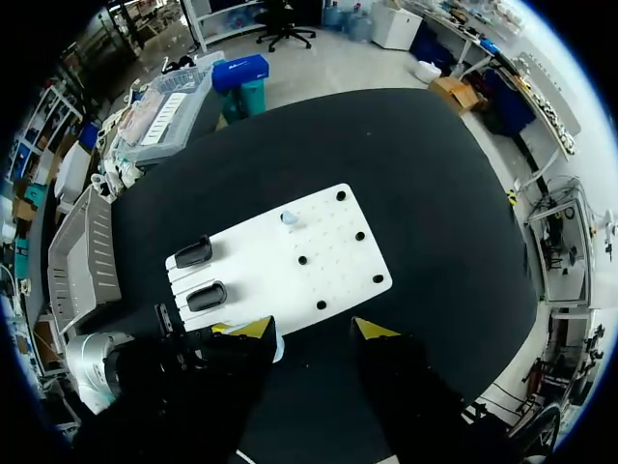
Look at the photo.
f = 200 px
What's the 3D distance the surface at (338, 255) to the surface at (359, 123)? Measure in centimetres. Roughly 24.2 centimeters in a straight line.
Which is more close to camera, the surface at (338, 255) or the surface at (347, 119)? The surface at (338, 255).
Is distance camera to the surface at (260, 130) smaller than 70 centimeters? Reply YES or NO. YES
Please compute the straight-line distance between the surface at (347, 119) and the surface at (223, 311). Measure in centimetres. Around 36.9 centimeters.
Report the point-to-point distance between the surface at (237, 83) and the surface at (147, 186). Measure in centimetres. Straight line: 96.6 centimeters.
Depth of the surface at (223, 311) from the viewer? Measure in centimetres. 24.3 centimeters or so.
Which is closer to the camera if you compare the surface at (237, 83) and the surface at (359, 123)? Looks like the surface at (359, 123).
